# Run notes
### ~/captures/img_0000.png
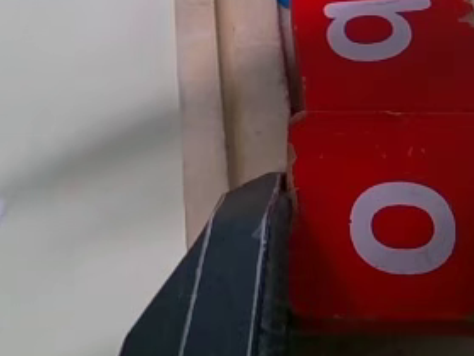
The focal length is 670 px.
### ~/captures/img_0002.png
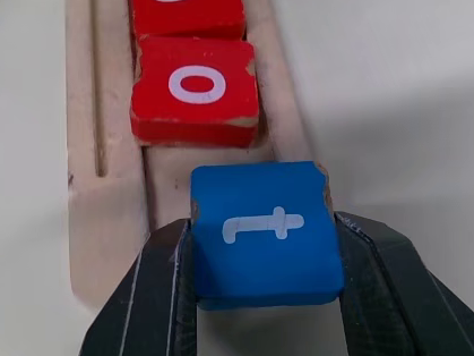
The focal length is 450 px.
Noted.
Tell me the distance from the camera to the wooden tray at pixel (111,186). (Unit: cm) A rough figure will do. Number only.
11
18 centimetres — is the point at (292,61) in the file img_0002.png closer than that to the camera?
Yes.
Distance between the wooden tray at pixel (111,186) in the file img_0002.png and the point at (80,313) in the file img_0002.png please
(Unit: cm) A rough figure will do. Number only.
3
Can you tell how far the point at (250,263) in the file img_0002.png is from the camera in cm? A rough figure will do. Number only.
9
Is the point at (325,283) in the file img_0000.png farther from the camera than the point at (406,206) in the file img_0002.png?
No.
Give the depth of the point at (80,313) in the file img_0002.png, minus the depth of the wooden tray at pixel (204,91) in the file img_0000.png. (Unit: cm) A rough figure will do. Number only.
-2
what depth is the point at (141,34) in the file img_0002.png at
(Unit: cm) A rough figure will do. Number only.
13
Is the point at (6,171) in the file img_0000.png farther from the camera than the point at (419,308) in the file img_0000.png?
Yes.
